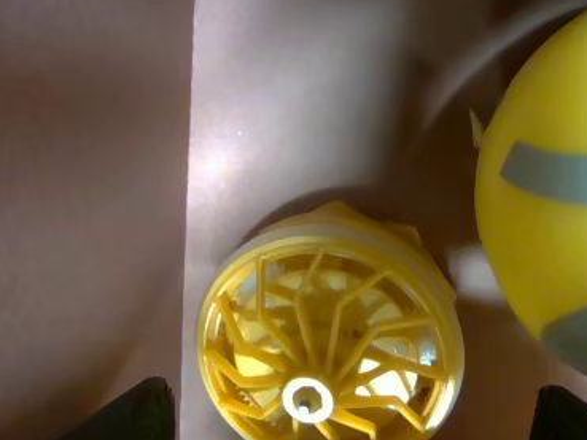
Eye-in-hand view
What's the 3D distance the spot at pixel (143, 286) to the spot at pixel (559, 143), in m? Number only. 0.086
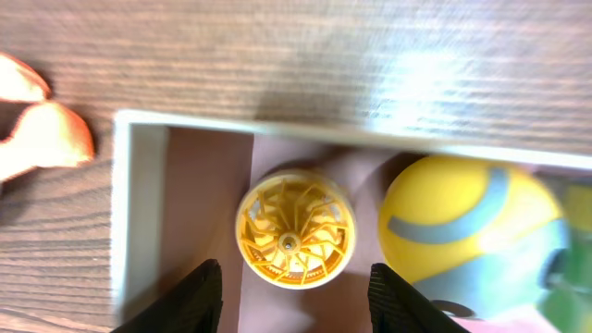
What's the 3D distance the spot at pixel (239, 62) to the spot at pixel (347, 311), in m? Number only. 0.136
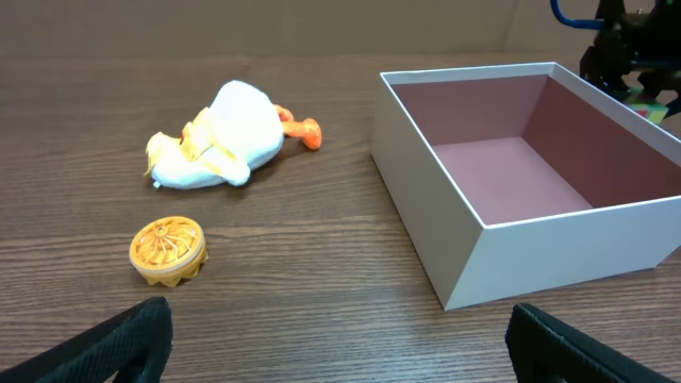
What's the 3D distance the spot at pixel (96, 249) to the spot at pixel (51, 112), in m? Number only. 0.260
